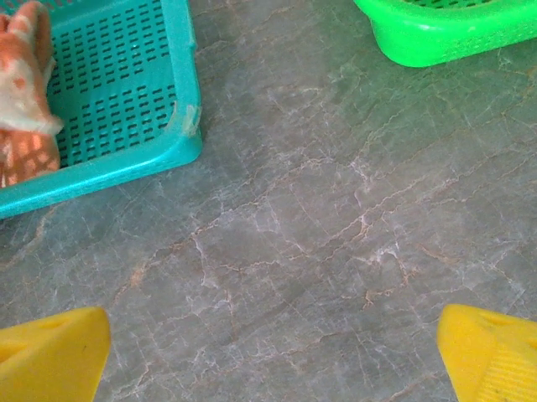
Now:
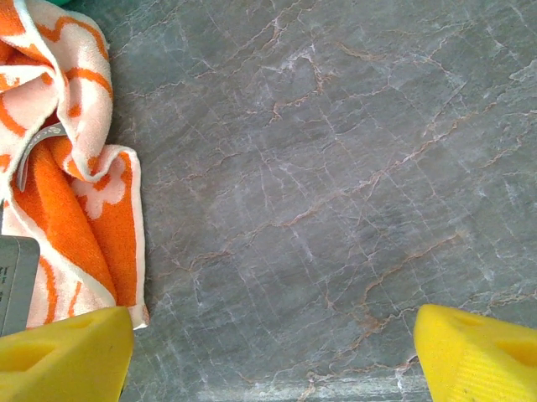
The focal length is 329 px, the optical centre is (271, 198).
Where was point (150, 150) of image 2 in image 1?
[248, 323]
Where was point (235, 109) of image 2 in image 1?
[330, 292]
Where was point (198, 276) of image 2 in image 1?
out of view
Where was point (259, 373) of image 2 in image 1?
out of view
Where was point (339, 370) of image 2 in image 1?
out of view
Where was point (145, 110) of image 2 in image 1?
[241, 284]
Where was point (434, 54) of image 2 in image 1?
[498, 263]
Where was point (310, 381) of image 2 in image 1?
out of view
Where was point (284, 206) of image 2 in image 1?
[382, 384]
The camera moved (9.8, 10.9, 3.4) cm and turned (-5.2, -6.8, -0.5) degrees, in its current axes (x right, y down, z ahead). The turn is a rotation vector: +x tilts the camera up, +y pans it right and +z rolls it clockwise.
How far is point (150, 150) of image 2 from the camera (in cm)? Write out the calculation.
Match in image 1: (248, 323)
Lens distortion: small
Corrected for the turn = (248, 323) rotated by (5.2, 6.8, 0.5) degrees = (286, 290)
Parallax in y = 290 - 150 = 140 px
Pixels from centre = 290 - 198 = 92 px
Depth = (focal length · move down - pixels from centre · move ahead) / parallax = (329 · 10.9 - 92 · 3.4) / 140 = (3586.1 - 312.8) / 140 = 3273.3 / 140 = 23.4 cm
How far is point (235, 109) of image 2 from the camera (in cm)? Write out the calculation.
Match in image 1: (330, 292)
Lens distortion: small
Corrected for the turn = (330, 292) rotated by (5.2, 6.8, 0.5) degrees = (369, 263)
Parallax in y = 263 - 109 = 154 px
Pixels from centre = 263 - 198 = 65 px
Depth = (focal length · move down - pixels from centre · move ahead) / parallax = (329 · 10.9 - 65 · 3.4) / 154 = (3586.1 - 221) / 154 = 3365.1 / 154 = 21.9 cm
